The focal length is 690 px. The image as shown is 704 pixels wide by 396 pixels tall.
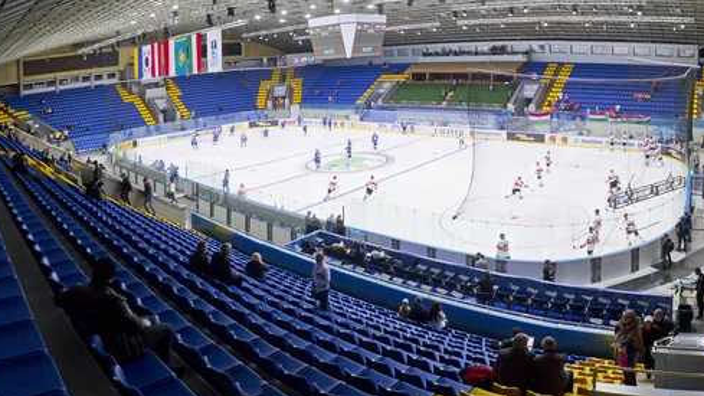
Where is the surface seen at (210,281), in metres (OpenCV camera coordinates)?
(-1.76, 1.04, 8.68)

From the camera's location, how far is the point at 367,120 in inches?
1782

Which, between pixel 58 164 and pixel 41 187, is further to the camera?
pixel 58 164

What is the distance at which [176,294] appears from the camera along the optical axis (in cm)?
660

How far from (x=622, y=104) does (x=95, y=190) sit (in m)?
35.2

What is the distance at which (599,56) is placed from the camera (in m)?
45.6

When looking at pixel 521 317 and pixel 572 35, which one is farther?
pixel 572 35

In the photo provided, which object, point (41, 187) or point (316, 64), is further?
point (316, 64)

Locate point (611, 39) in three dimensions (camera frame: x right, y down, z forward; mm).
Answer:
(16839, -10289, 44118)

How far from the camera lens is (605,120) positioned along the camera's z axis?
33.2 meters

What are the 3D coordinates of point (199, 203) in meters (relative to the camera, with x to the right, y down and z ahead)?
(-5.16, 0.19, 23.44)

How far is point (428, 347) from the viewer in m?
8.47

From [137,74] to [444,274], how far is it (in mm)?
18711

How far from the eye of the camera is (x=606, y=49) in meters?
45.0

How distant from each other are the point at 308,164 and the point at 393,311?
19.9 m

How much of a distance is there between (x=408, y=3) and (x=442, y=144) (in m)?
8.01

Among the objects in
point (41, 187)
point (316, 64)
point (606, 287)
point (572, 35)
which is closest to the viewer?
point (41, 187)

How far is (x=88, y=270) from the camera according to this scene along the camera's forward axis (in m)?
6.85

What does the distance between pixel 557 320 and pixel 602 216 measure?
9177 millimetres

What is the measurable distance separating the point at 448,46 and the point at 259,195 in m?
34.8

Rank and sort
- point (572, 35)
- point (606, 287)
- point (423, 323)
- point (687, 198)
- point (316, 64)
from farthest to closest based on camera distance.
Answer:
point (316, 64) → point (572, 35) → point (687, 198) → point (606, 287) → point (423, 323)

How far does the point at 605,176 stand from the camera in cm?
2617

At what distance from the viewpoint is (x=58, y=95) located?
1852 inches
